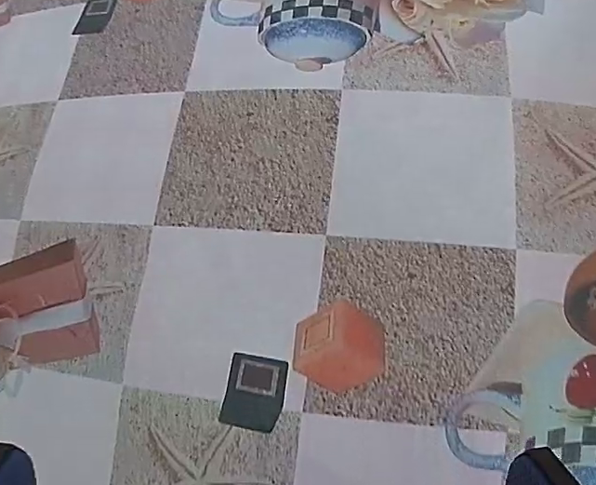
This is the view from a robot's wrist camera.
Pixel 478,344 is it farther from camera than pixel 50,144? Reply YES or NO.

NO.

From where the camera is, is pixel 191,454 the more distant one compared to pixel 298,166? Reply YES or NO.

NO.

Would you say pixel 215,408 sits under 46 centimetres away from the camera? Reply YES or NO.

YES.

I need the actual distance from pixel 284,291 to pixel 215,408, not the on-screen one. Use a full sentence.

The real-world distance between pixel 284,291 and pixel 215,408 is approximately 4.6 centimetres.

